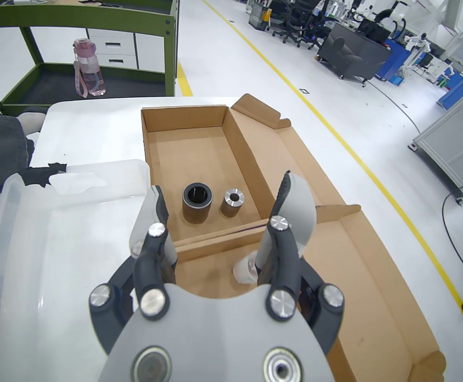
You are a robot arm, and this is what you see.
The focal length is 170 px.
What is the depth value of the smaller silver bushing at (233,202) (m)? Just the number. 0.320
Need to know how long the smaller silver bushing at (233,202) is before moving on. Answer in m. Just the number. 0.062
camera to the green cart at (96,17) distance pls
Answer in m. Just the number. 0.427
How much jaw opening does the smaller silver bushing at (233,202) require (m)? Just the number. 0.037
